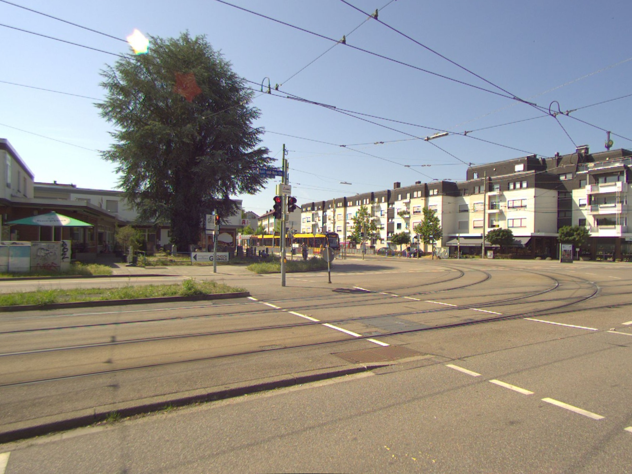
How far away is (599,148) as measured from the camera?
58549mm

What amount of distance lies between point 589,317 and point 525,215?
5572cm

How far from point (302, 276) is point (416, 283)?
516cm

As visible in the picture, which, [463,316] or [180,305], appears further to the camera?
[180,305]

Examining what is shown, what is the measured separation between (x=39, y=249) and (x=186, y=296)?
12123 millimetres

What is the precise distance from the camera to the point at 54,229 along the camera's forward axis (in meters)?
25.9

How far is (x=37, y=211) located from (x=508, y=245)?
59.9 metres

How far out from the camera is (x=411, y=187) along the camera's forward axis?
72.4 m

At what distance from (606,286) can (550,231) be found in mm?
47079

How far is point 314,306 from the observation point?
368 inches

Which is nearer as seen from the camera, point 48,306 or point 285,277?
point 48,306

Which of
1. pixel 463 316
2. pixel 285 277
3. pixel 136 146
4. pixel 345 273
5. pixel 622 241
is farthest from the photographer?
pixel 622 241

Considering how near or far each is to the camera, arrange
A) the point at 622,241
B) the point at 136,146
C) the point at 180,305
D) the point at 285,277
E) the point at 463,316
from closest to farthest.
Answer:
1. the point at 463,316
2. the point at 180,305
3. the point at 285,277
4. the point at 136,146
5. the point at 622,241

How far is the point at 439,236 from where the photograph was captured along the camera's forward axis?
67484mm

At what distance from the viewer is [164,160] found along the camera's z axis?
109ft

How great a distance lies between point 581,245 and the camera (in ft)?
187

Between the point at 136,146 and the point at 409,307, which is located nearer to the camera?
the point at 409,307

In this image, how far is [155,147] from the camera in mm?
31974

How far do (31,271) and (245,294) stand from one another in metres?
12.6

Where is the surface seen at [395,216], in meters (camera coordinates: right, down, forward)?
(15.57, -3.80, 76.69)

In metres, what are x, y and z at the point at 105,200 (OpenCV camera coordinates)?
(-23.87, -3.98, 43.67)

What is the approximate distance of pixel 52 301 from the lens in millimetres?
8840

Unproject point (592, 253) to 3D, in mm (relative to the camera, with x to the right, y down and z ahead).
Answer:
(38925, 2202, 55489)
